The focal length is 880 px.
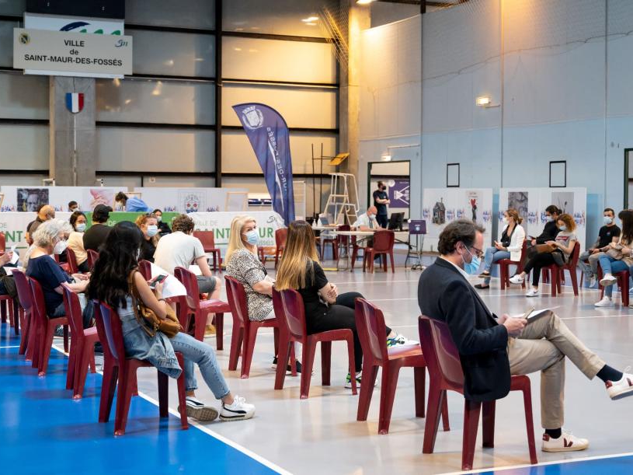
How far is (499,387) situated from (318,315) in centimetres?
192

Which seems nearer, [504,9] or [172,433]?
[172,433]

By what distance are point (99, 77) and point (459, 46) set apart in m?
8.43

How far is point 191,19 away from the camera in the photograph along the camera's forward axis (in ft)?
74.6

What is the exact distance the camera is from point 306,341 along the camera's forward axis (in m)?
5.79

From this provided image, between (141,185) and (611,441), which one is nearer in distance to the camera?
(611,441)

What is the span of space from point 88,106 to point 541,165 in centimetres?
1056

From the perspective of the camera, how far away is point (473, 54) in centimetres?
1918

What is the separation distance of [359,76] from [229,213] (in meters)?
8.18

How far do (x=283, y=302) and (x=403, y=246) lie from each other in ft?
54.6

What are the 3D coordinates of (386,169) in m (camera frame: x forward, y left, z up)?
(23.91, -1.90, 1.85)

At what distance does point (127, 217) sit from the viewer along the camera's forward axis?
14.7m

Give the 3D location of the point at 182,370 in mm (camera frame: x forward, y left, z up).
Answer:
(4921, 748, -740)

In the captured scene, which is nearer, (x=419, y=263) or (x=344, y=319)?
(x=344, y=319)

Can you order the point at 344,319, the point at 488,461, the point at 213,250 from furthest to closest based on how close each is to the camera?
1. the point at 213,250
2. the point at 344,319
3. the point at 488,461

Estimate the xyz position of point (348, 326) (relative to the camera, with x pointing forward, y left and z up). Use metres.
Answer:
(5.80, -0.21, -0.58)

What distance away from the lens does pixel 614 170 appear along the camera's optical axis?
15581 millimetres

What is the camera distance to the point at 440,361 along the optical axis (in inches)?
168

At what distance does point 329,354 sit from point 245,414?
1.17 metres

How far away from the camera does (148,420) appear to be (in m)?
5.06

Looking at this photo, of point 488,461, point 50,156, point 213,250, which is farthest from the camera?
point 50,156

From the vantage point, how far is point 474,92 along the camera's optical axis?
62.9 feet

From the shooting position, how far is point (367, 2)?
70.8 feet
